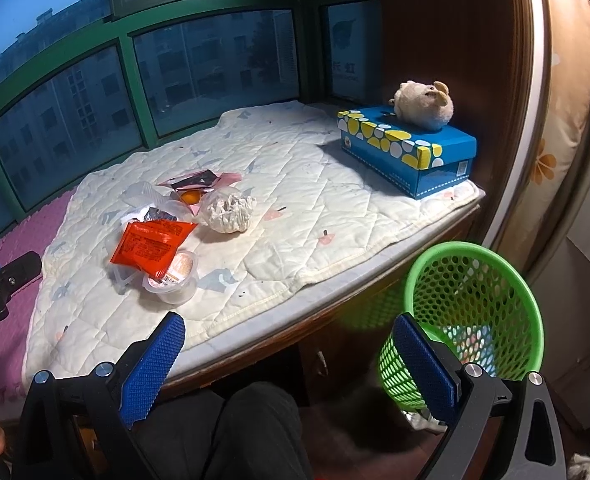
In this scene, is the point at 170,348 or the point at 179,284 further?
the point at 179,284

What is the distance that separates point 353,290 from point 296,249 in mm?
86

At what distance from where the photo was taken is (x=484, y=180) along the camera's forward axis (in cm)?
37.7

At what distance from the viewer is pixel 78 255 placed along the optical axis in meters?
0.350

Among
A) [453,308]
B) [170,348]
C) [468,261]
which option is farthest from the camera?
[453,308]

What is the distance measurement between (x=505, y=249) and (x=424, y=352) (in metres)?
0.892

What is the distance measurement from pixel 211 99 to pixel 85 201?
526 millimetres

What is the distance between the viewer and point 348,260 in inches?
11.71

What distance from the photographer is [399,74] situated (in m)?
0.433

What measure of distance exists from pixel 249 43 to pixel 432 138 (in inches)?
28.59

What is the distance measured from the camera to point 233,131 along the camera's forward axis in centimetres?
68.7

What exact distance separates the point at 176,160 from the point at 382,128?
49.3 centimetres

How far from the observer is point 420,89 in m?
0.323

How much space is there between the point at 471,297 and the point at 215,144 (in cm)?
69.5

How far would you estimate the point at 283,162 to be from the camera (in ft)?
1.632

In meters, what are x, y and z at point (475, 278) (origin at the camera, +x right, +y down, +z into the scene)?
(0.329, 0.070, 0.381)

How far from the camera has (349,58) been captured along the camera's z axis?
82.4 cm

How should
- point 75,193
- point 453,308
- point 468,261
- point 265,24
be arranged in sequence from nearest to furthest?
1. point 468,261
2. point 453,308
3. point 75,193
4. point 265,24

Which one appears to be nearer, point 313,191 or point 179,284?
point 179,284

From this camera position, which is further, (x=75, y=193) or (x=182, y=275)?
(x=75, y=193)

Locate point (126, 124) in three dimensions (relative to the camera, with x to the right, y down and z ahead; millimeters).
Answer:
(-548, -380, 646)

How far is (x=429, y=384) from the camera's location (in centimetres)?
7.1

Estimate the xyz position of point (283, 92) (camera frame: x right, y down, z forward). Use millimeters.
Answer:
(-42, -560, 867)
